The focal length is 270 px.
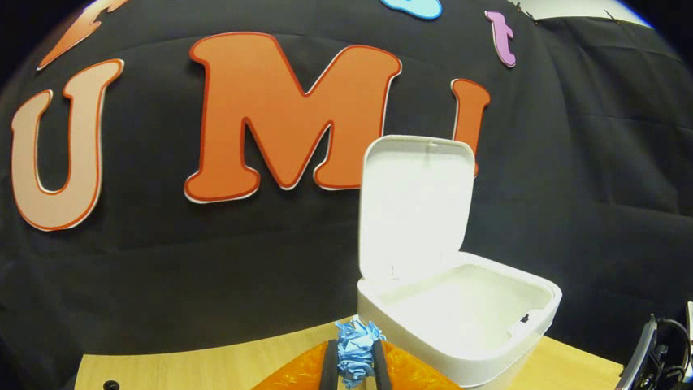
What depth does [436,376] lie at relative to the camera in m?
0.08

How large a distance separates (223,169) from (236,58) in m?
0.21

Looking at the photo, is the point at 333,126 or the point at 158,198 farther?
the point at 333,126

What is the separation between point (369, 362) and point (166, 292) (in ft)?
1.44

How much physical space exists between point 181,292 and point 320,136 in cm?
40.9

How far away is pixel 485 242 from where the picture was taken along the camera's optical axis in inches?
29.60

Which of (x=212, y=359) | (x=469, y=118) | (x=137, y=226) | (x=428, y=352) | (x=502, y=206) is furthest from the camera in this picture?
(x=502, y=206)

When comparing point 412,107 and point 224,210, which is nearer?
point 224,210

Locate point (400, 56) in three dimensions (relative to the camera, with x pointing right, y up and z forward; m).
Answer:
(0.110, 0.341, 0.475)

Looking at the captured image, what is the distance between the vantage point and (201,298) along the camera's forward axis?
0.40 meters

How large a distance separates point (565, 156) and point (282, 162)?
771 mm

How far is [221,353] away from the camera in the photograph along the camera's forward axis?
44.0 cm

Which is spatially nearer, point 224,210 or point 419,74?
point 224,210

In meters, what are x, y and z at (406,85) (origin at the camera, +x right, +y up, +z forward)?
(0.123, 0.269, 0.502)

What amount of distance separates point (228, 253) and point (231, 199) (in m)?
0.11

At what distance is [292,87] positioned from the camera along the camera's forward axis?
0.40 metres

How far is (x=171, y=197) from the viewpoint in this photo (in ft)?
1.14

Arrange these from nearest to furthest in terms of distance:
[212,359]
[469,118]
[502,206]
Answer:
[212,359], [469,118], [502,206]

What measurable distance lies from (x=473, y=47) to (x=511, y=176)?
46.2 centimetres

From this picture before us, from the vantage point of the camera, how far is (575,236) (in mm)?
526

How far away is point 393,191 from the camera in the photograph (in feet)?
1.06

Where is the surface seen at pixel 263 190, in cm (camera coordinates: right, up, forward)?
(-14.0, 1.1, 42.5)

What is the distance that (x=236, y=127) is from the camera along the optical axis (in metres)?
0.38
